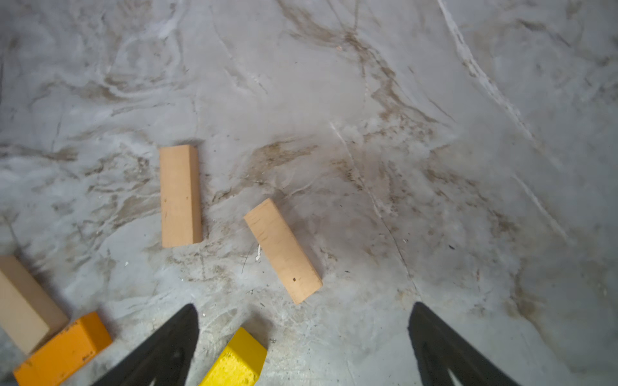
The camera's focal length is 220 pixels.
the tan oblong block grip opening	1 inch
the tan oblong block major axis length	3 inches
